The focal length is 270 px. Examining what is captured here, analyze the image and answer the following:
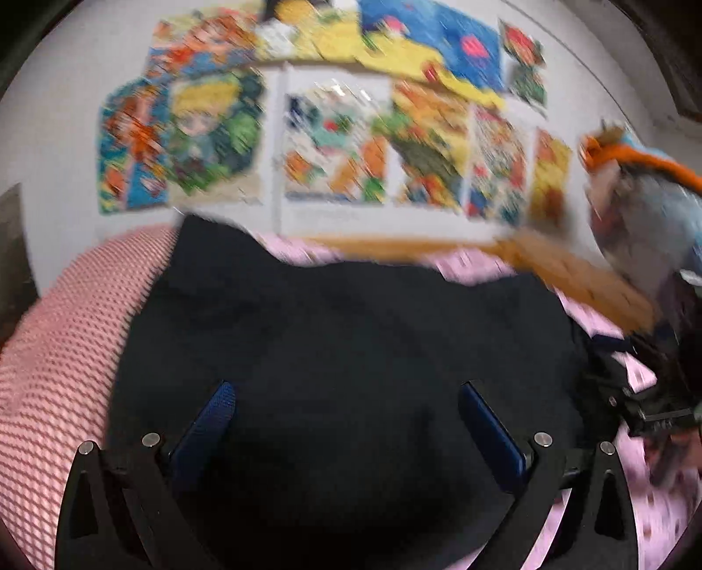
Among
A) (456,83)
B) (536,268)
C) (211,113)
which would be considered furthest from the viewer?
(536,268)

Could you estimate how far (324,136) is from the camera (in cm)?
57.0

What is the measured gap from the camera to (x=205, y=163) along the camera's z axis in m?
0.532

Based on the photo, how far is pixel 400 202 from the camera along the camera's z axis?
2.286ft

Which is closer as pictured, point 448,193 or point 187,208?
point 187,208

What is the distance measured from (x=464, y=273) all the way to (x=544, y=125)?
0.778 meters

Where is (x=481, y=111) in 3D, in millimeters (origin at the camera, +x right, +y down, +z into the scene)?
(409, -590, 590)

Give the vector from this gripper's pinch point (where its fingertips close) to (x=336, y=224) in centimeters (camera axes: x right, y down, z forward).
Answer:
(-2.6, -24.7, 56.2)

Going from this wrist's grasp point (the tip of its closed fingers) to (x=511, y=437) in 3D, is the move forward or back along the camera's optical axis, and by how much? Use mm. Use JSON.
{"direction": "back", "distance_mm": 64}

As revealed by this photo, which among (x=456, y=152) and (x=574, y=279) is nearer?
(x=574, y=279)

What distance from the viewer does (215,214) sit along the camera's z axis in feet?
1.978

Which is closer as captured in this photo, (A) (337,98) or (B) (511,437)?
(B) (511,437)

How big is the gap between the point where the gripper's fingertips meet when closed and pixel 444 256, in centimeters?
52.2

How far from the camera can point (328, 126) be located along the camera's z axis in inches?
22.05

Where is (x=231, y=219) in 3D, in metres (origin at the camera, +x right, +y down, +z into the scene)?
(-0.293, -0.218, 0.620)

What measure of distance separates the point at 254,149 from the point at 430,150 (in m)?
0.463

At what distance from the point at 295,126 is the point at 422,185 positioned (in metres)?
0.376

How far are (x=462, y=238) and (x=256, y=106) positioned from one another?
27.78 inches

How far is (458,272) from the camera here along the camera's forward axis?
1.743ft

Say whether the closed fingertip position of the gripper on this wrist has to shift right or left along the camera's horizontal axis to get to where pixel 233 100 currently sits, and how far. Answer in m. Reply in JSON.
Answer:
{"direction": "left", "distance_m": 0.271}

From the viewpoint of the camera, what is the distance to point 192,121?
18.39 inches

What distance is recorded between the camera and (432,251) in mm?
713

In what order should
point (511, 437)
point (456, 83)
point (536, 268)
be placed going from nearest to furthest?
point (511, 437) < point (456, 83) < point (536, 268)

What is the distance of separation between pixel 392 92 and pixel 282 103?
0.919ft

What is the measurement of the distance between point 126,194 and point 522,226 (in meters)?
1.274

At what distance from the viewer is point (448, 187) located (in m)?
0.701

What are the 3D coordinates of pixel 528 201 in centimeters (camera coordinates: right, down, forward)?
(66.4, -38.1, 77.4)
